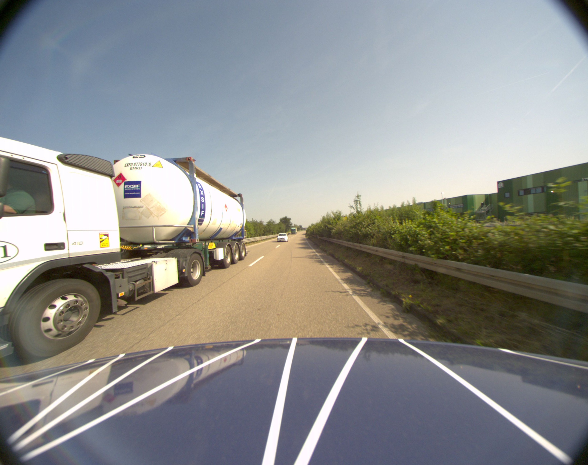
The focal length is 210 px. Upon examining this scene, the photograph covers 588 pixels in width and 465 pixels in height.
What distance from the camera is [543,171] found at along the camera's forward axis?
170ft

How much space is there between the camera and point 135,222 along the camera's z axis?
18.5 ft

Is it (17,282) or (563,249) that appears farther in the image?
(563,249)

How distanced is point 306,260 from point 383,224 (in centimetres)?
465

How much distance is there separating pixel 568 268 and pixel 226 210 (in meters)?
9.59

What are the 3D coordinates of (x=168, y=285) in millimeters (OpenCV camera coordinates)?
(-3135, 1258, 5106)

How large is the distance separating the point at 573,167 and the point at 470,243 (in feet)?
247

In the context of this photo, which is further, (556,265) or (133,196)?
(133,196)

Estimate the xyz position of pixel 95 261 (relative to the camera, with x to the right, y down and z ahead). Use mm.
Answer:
(-3203, 430, 3311)

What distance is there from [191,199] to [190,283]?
253 centimetres

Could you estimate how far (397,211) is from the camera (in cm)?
4073

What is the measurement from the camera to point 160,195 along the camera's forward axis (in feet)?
18.9

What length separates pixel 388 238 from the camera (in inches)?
289

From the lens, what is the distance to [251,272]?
8.88m

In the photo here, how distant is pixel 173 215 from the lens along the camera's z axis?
5.87 m

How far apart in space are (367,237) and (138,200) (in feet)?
27.7

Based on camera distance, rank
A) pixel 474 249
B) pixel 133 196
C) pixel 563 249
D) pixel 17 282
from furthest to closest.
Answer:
pixel 133 196 → pixel 474 249 → pixel 563 249 → pixel 17 282

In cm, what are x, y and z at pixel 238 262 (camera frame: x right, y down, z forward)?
(-327, 161, 1198)

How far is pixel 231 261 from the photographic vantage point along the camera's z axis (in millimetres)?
10201

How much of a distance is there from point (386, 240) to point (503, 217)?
490 centimetres

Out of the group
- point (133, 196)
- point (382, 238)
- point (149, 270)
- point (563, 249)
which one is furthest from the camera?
point (382, 238)

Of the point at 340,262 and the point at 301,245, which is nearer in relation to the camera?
the point at 340,262

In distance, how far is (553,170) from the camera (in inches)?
1975
